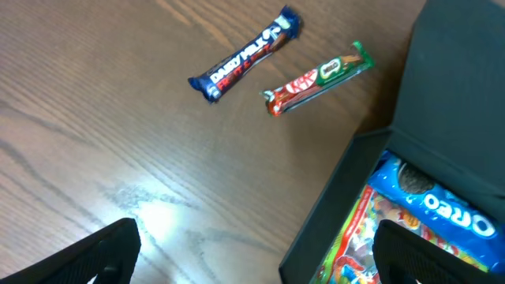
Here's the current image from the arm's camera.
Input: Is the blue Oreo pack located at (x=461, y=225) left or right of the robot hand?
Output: In the photo, the blue Oreo pack located at (x=461, y=225) is found to the right of the gripper.
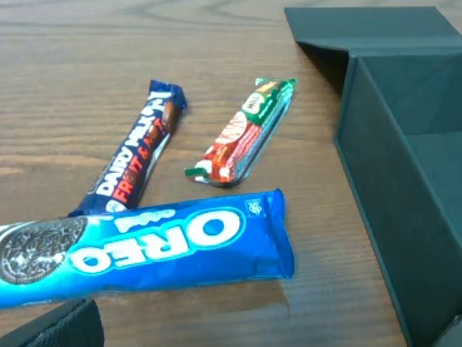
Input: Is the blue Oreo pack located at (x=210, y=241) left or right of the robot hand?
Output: In the photo, the blue Oreo pack located at (x=210, y=241) is found to the left of the gripper.
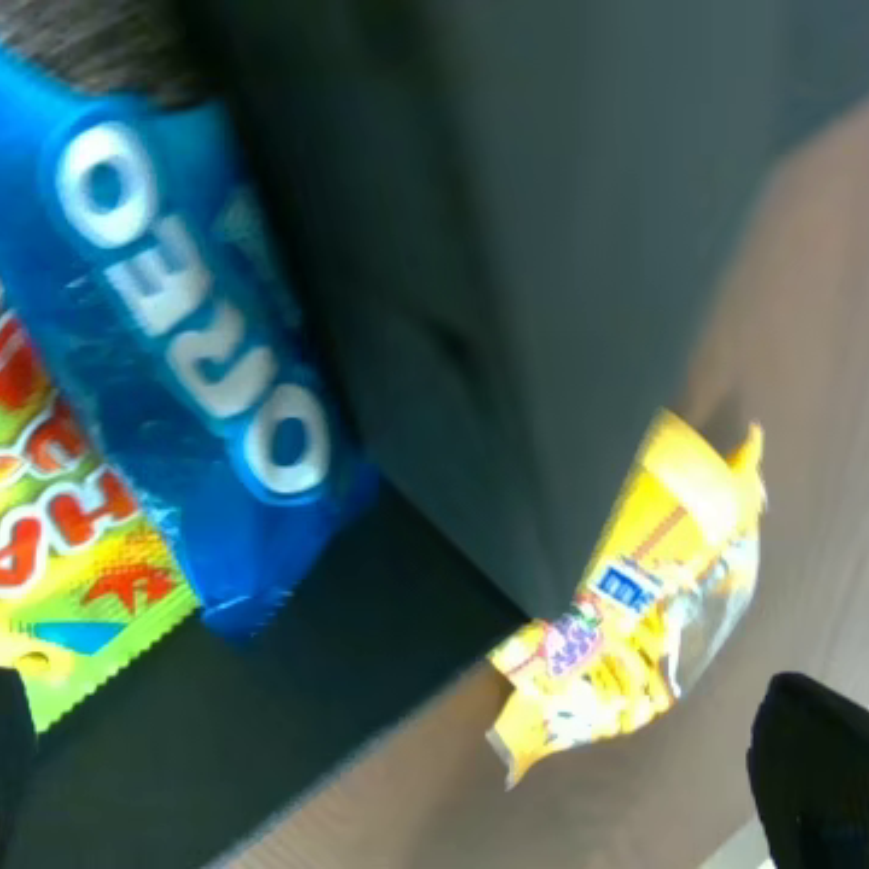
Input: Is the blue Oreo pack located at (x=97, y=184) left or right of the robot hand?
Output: In the photo, the blue Oreo pack located at (x=97, y=184) is found to the left of the gripper.
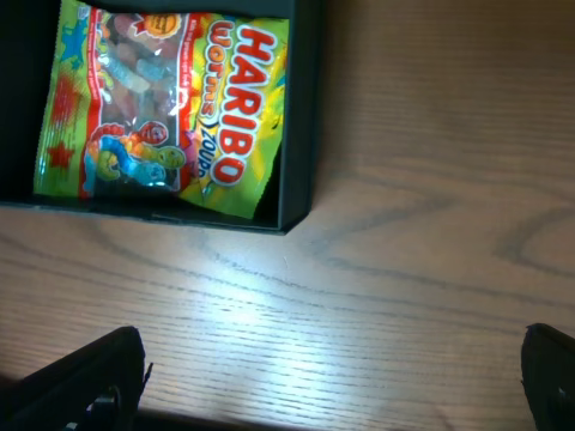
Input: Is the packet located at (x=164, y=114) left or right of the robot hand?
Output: In the photo, the packet located at (x=164, y=114) is found to the left of the gripper.
